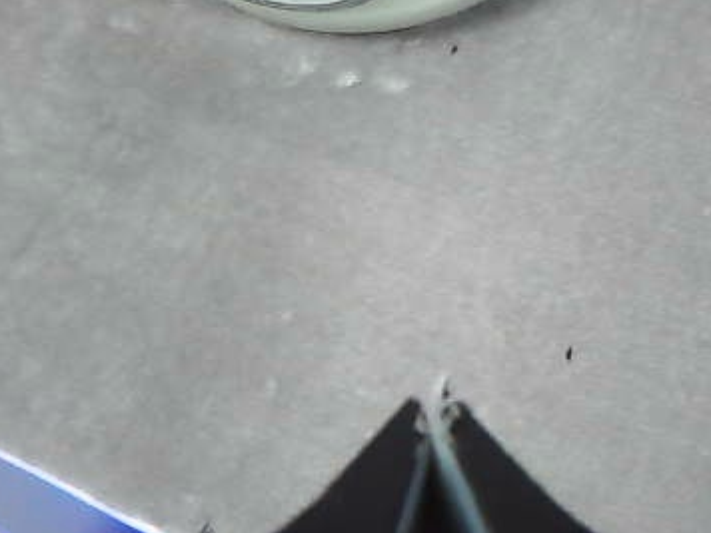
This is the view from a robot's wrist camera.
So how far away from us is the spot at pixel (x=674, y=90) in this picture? 40.0 cm.
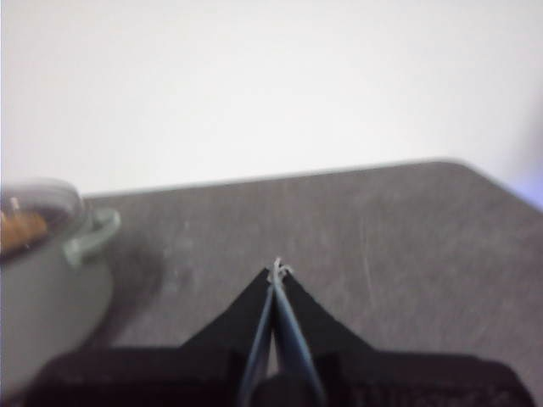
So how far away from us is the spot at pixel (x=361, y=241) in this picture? 53.6 cm.
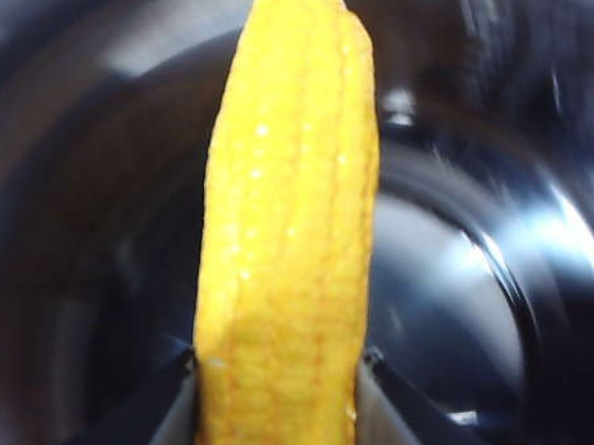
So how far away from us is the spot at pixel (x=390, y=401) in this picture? 10.5 cm.
